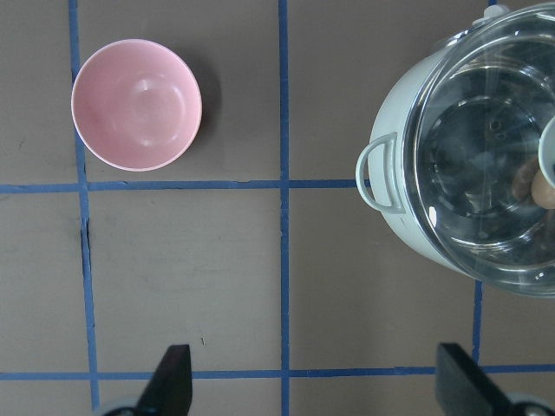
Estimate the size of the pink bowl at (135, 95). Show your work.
Real size: about 13.3 cm
Edges: (106, 45), (166, 164)
Size in pixels = sqrt((166 - 106)^2 + (164 - 45)^2) = 133 px
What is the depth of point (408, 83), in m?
0.386
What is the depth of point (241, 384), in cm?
50.6
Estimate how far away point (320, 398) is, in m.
0.509
